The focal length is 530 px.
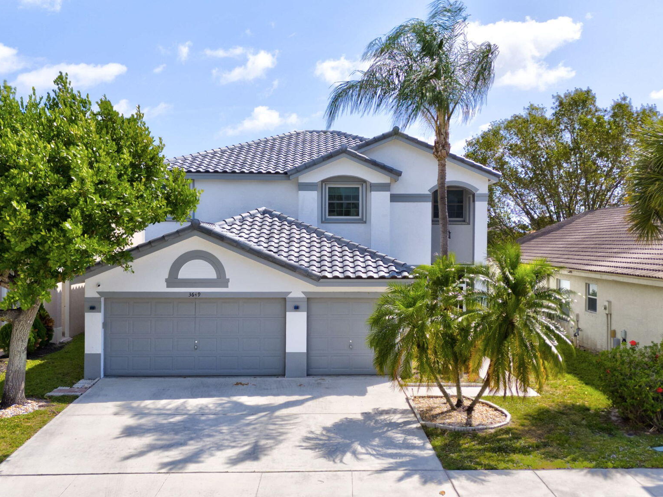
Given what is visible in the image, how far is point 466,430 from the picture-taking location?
368 inches

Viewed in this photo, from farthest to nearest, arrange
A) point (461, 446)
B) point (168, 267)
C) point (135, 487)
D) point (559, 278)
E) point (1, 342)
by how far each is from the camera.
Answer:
point (559, 278), point (1, 342), point (168, 267), point (461, 446), point (135, 487)

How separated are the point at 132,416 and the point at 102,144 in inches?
203

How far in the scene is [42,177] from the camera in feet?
28.7

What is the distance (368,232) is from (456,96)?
4.96m

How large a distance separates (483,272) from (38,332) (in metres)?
13.5

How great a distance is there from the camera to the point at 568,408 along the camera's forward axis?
421 inches

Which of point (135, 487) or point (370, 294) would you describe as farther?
point (370, 294)

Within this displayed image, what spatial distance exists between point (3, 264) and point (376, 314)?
662cm

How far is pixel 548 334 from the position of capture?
8.93 metres

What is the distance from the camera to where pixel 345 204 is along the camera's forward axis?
17.2m

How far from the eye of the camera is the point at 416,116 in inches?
580

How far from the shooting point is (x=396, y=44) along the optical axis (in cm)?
1456

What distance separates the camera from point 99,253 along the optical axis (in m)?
9.45

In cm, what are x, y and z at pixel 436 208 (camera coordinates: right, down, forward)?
(370, -140, 1852)

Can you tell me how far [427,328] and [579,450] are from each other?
3.06 meters

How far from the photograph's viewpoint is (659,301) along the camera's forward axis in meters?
13.1

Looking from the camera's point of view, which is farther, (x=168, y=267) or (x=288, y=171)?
(x=288, y=171)

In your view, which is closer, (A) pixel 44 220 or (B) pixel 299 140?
(A) pixel 44 220

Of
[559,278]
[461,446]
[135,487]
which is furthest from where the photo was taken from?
[559,278]

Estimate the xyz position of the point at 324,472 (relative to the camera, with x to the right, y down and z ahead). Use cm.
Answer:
(-10, 328, 772)

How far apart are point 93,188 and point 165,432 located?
14.5 ft

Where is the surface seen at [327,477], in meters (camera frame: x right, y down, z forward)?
(-0.05, 3.28, 7.56)
